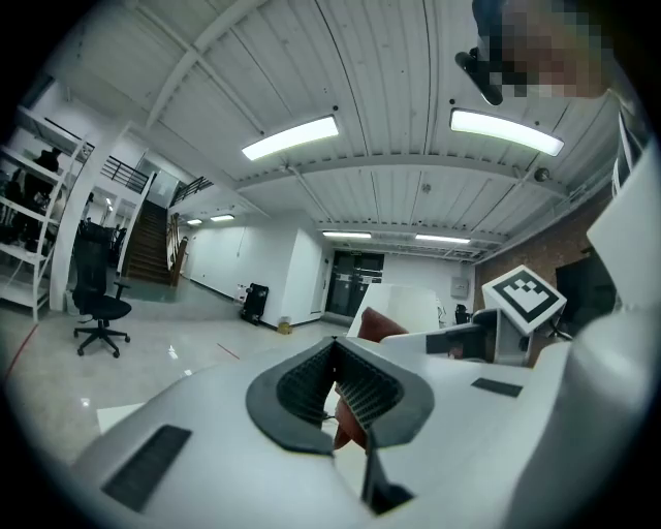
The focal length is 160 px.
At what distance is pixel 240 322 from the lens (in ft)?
9.894

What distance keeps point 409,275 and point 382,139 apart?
13.694ft

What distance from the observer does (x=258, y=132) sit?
5.371ft

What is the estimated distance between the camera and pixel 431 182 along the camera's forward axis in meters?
2.003

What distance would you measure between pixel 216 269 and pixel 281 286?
2540 mm

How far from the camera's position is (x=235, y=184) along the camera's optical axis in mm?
2772

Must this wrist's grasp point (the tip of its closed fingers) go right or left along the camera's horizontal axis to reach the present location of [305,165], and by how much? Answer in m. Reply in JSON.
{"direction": "left", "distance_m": 0.415}

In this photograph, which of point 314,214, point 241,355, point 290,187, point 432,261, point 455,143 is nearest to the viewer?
point 455,143

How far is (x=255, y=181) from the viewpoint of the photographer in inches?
100.55

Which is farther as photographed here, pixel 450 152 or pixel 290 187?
pixel 290 187

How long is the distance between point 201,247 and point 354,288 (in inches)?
223.53

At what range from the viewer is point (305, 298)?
162.66 inches

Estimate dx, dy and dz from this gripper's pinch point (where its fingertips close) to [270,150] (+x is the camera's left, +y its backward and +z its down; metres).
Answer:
(0.703, -1.367, -1.317)

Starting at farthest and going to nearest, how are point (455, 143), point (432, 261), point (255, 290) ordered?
point (432, 261) > point (255, 290) > point (455, 143)

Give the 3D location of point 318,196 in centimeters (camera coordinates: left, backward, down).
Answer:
(26.5, -306.3, -134.0)

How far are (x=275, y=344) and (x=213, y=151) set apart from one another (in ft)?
11.570

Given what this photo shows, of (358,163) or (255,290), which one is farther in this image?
(255,290)

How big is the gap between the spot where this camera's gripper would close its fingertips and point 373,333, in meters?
0.084

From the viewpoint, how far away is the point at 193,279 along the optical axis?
4.428 metres

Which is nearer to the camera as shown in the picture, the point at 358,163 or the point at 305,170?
the point at 358,163

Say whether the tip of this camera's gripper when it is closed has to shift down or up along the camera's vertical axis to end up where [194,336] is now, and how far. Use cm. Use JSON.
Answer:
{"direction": "down", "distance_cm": 109.1}

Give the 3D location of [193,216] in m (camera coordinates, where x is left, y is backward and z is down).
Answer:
(5.110, -4.547, -1.684)

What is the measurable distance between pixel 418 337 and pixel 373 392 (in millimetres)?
81

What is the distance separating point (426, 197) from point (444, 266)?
3112 millimetres

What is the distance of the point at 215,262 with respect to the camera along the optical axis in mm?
4196

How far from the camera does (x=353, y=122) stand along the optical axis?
140.5 centimetres

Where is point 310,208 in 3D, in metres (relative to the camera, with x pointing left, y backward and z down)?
(0.502, -3.569, -1.275)
